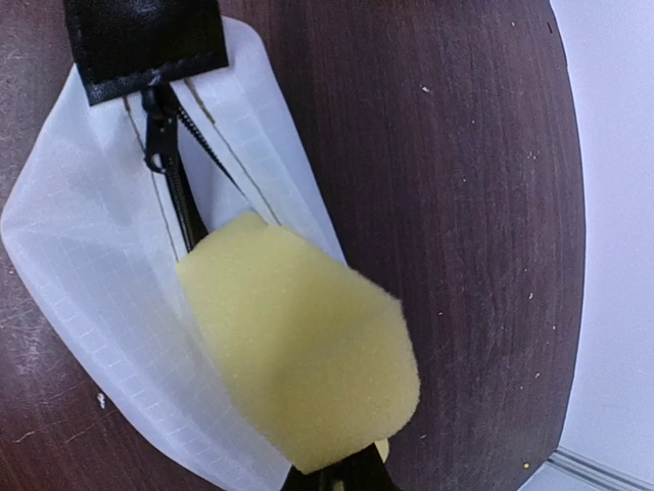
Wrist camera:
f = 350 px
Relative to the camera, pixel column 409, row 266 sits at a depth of 222 millimeters.
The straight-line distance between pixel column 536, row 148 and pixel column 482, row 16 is 139 millimeters.
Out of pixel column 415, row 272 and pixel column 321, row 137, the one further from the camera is pixel column 415, row 272.
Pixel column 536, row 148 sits 296 millimeters from the camera.
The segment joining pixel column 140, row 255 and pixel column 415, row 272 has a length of 165 millimeters.
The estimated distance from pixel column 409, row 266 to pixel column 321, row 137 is 99 millimeters.
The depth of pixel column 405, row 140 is 213 millimeters.
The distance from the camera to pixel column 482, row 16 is 250 millimeters.
